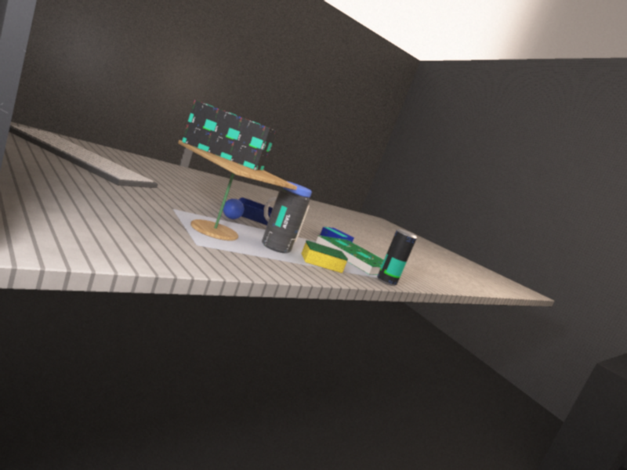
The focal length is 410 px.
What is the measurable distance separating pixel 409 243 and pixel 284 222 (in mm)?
304

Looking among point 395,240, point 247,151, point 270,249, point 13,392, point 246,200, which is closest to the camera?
point 247,151

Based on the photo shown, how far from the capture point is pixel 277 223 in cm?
90.5

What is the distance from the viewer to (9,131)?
1105 mm

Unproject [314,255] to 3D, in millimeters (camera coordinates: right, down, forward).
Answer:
(3, 47, 920)

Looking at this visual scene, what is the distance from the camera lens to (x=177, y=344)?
79.90 inches

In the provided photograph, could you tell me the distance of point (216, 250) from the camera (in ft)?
2.568

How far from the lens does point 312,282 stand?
2.644 ft

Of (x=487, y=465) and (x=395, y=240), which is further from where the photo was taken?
(x=487, y=465)

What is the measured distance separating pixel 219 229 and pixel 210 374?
121.9 centimetres

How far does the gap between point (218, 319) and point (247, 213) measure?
145.6 cm

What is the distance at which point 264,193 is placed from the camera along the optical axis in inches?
68.61

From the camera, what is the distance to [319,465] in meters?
1.589

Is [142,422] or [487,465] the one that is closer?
[142,422]

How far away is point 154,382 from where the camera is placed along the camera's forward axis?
1.703m

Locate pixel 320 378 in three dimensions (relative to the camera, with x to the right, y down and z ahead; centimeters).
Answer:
(4.0, 77.3, 220.5)

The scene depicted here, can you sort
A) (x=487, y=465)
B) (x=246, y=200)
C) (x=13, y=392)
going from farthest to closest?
1. (x=487, y=465)
2. (x=13, y=392)
3. (x=246, y=200)

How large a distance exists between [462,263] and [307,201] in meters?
1.190

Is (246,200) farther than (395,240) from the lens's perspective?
Yes

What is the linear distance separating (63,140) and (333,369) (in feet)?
5.837

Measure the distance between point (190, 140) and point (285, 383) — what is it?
1.512m

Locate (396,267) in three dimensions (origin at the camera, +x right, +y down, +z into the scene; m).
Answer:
(0.199, 0.078, 0.985)

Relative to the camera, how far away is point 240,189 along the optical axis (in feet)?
5.268
